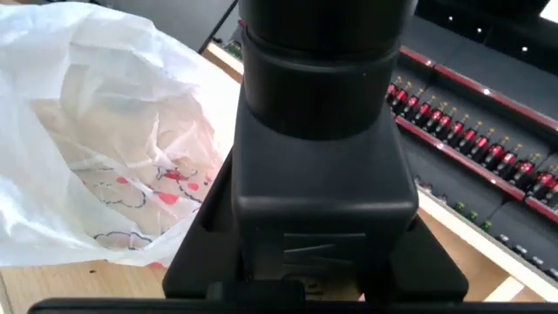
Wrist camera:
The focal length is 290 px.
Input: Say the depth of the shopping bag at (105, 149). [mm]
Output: Estimated at 380mm.
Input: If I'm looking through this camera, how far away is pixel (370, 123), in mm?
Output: Roughly 66mm.
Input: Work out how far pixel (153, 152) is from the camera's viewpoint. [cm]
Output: 41.4cm or so.
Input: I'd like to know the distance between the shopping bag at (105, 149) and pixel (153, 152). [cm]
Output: Approximately 6.1cm.
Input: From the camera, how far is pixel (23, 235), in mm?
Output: It's about 178mm away.
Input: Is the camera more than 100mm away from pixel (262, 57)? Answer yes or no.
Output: No.
